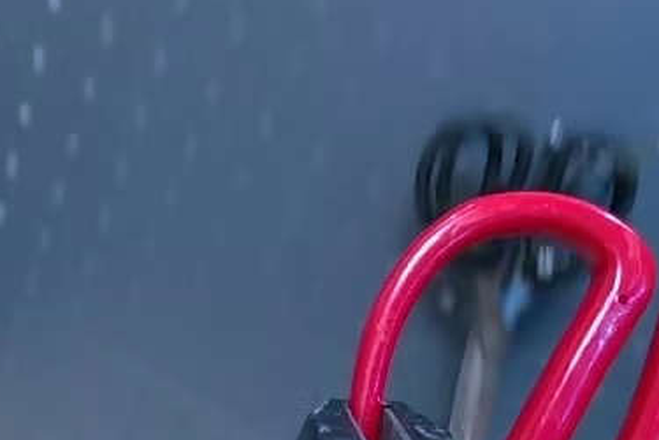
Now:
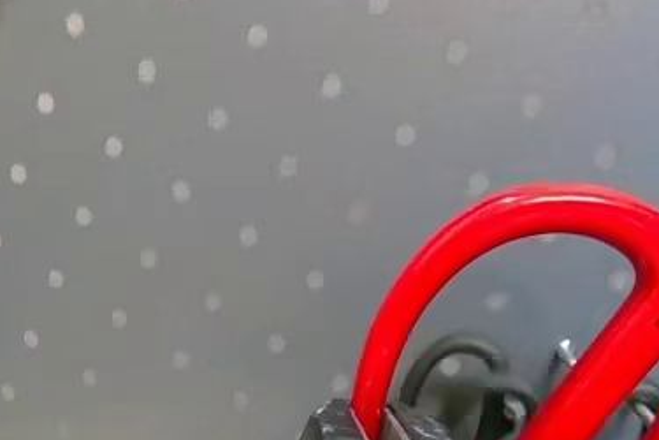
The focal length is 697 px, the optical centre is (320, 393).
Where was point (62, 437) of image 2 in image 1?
[155, 246]
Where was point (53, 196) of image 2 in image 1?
[142, 33]
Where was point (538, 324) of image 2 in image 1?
[535, 102]
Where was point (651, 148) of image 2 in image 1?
out of view
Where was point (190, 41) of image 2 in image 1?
out of view
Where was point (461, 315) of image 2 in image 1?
[471, 101]
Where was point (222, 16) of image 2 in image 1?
out of view
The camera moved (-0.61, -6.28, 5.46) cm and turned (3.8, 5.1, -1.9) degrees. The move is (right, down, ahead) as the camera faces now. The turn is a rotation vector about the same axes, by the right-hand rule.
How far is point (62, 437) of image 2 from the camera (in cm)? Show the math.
Match in image 1: (155, 246)
Lens distortion: small
Without the rotation = (155, 246) rotated by (-3.8, -5.1, 1.9) degrees = (95, 284)
Disparity in y = 284 - 437 = -153 px
Pixels from centre = 284 - 393 = -109 px
Depth = (focal length * move down - pixels from centre * move ahead) / disparity = (697 * (-6.28) - (-109) * 5.46) / (-153) = (-4377.16 - (-595.14)) / (-153) = -3782.02 / (-153) = 24.7 cm
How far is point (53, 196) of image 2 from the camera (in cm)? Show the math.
Match in image 1: (142, 33)
Lens distortion: small
Without the rotation = (142, 33) rotated by (-3.8, -5.1, 1.9) degrees = (92, 75)
Disparity in y = 75 - 196 = -121 px
Pixels from centre = 75 - 393 = -318 px
Depth = (focal length * move down - pixels from centre * move ahead) / disparity = (697 * (-6.28) - (-318) * 5.46) / (-121) = (-4377.16 - (-1736.28)) / (-121) = -2640.88 / (-121) = 21.8 cm
